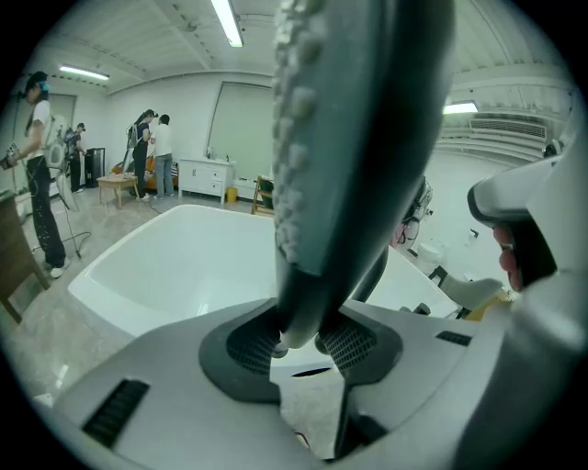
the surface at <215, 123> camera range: 85.4 in
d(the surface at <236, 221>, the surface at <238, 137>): 103.7 in
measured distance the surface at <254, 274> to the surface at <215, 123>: 124.1 in
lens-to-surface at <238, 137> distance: 94.5 in
